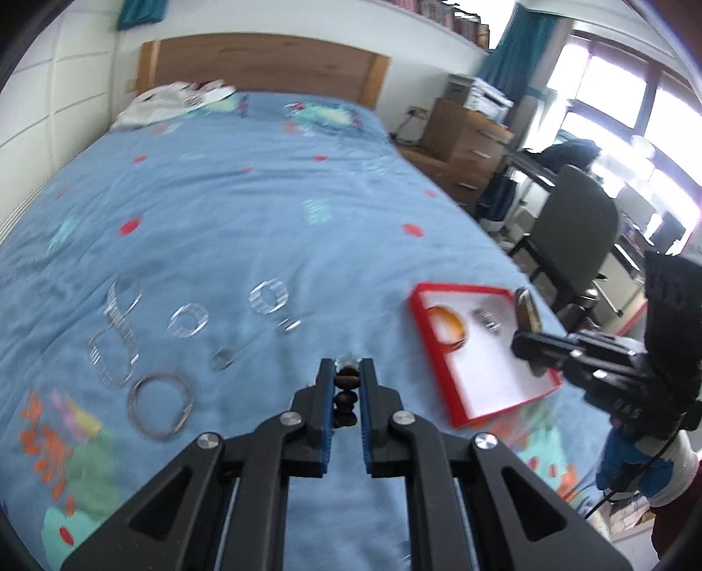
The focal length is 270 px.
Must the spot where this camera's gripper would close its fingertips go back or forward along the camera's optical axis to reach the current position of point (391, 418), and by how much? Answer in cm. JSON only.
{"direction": "back", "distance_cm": 5.1}

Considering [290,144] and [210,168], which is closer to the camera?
[210,168]

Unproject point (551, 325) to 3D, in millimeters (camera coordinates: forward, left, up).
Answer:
(459, -443, -64)

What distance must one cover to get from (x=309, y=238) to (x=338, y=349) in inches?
8.16

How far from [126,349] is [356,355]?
0.870 ft

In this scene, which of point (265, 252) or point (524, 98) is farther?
point (524, 98)

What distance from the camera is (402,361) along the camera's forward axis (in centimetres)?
30.6

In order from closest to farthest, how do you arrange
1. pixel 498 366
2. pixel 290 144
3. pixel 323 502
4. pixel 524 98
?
pixel 323 502, pixel 498 366, pixel 290 144, pixel 524 98

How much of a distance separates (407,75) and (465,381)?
1926 mm

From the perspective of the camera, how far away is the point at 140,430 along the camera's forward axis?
6.96 inches

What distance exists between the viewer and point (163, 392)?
211mm

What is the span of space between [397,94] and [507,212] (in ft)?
3.738

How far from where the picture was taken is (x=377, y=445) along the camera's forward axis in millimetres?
71

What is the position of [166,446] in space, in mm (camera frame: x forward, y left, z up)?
(179, 168, -140)

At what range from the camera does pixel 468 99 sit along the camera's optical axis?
4.216ft

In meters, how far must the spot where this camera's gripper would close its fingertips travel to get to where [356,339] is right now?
0.183

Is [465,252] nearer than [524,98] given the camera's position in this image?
Yes

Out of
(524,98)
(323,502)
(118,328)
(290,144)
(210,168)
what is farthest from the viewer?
(524,98)

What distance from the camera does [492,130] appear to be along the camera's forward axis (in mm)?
1376

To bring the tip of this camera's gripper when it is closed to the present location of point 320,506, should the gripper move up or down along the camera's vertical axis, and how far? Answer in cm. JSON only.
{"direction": "down", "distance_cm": 15.0}

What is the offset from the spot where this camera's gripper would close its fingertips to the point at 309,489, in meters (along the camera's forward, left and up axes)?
(0.062, 0.033, -0.137)

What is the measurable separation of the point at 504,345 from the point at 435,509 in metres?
0.409

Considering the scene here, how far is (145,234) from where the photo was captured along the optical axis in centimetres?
32.9

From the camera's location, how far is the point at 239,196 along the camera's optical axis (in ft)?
1.525

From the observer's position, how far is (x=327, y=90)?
1302mm

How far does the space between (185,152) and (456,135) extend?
1567mm

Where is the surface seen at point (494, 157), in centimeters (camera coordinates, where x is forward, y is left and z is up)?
(155.0, -106.3, 100.3)
